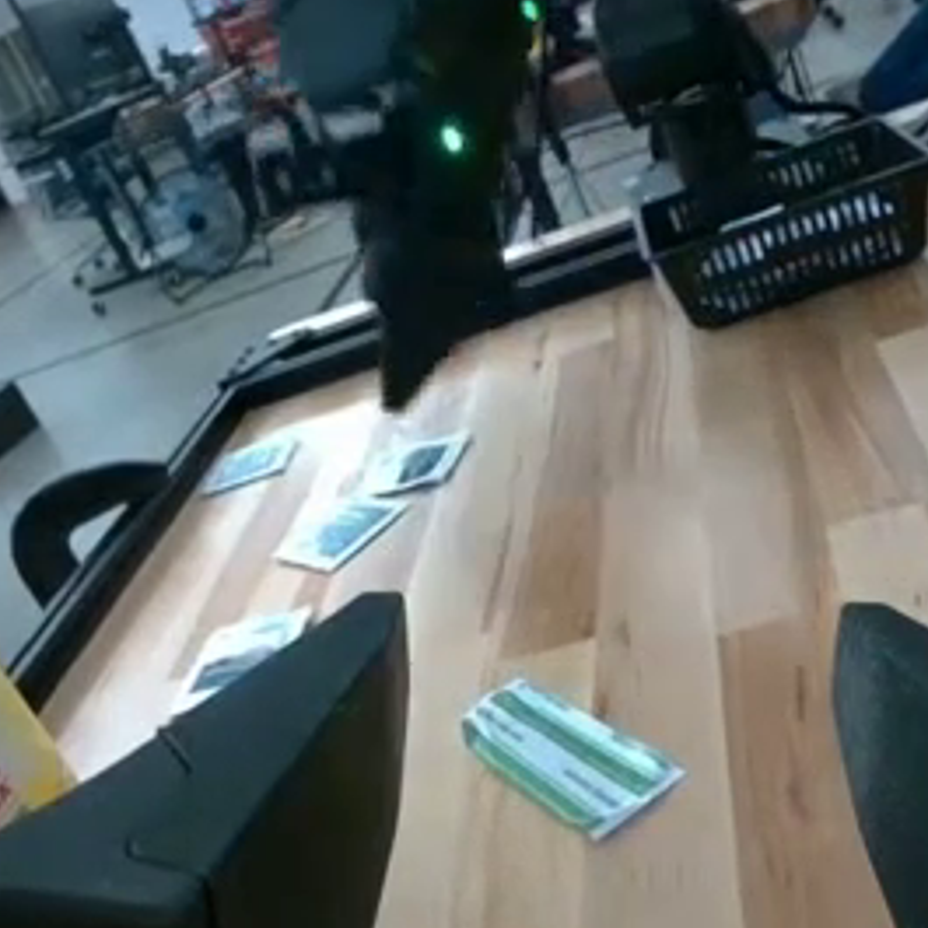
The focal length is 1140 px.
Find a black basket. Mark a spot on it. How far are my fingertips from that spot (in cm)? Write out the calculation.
Where the fingertips would meet: pixel (646, 662), depth ≈ 11.0 cm
Black basket: pixel (817, 222), depth ≈ 63.9 cm
Forward = object depth − fingertip depth = 63.9 − 11.0 = 52.9 cm
Right of the fingertips ≈ 14.5 cm
Down from the fingertips ≈ -15.5 cm
Total distance = √(forward² + right² + down²) = √(52.9² + 14.5² + (-15.5)²) = 57.0 cm
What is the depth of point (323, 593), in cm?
53.4
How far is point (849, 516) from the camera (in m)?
0.434
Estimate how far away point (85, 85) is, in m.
4.871
